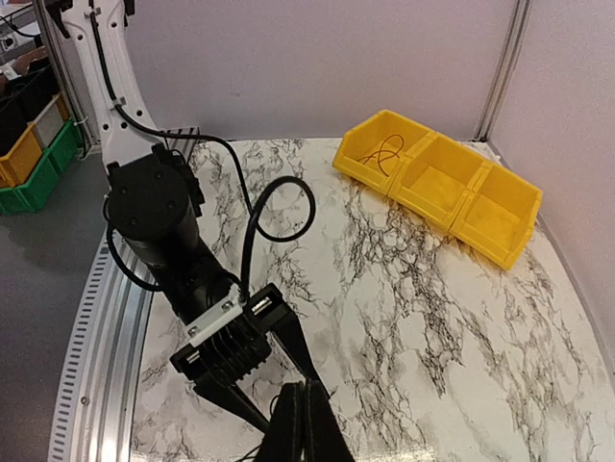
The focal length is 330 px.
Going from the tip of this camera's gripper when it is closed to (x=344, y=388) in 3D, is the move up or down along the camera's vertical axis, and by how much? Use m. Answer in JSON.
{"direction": "down", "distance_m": 0.140}

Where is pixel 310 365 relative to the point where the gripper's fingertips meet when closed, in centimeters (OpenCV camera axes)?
(0.8, 5.2, 14.6)

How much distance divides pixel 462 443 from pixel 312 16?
747mm

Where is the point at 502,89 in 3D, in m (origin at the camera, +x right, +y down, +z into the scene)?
(0.498, -0.340, 0.662)

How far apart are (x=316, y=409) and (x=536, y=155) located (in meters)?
0.739

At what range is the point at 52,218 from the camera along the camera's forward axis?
0.549m

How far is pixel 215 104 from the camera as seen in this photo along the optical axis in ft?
2.312

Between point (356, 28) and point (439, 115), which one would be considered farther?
point (439, 115)

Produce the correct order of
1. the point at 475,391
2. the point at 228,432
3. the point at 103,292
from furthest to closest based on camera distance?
1. the point at 103,292
2. the point at 475,391
3. the point at 228,432

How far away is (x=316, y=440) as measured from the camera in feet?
0.207

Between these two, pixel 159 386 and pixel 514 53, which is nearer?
pixel 159 386

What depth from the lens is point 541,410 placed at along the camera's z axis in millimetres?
320

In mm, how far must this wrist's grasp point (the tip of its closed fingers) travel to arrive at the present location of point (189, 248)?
163

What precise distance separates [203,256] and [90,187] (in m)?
0.517

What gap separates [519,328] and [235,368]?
41.9cm

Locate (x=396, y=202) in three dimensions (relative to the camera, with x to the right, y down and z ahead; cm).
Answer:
(17.3, -4.7, 57.6)

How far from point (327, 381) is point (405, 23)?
671 millimetres

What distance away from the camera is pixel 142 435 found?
0.314 meters

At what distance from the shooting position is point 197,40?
0.588 meters

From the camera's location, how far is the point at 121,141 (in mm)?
261

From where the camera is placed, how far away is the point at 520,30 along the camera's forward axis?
54.2 centimetres

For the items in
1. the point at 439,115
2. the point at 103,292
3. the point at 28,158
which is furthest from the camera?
the point at 439,115

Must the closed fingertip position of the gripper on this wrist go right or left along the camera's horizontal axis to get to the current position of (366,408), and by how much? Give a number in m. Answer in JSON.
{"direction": "right", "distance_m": 0.078}

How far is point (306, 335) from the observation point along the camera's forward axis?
41.4 centimetres

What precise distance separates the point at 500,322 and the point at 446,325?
92 mm

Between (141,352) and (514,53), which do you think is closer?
(141,352)

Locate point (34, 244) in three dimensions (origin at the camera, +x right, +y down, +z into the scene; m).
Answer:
(-0.520, 0.032, 0.505)
